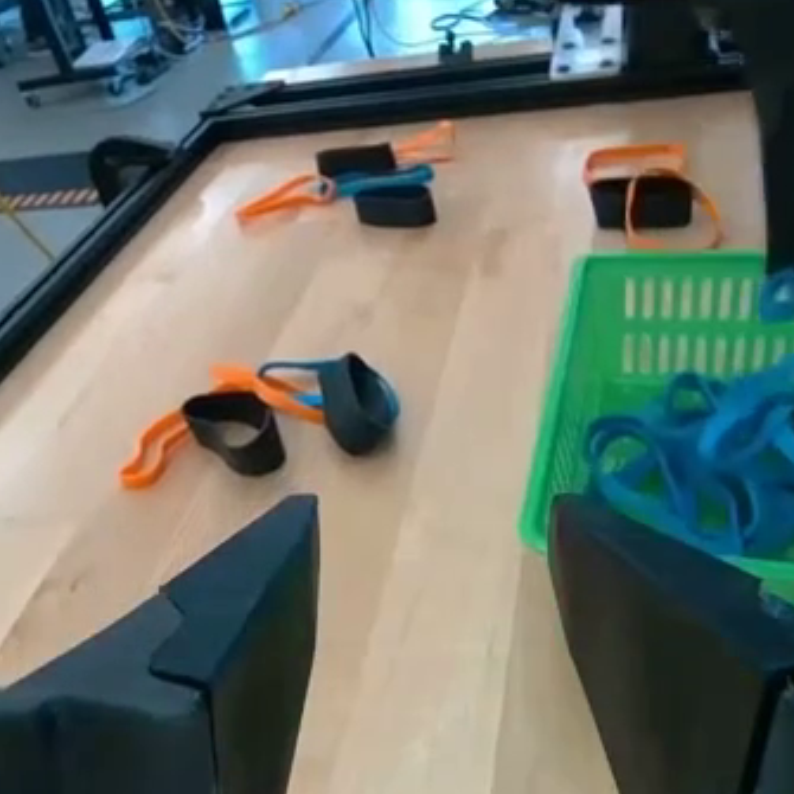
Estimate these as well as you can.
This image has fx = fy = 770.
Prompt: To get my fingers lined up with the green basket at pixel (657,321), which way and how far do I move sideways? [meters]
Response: 0.10 to the right

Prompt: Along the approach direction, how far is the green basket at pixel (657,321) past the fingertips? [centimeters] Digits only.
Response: 20

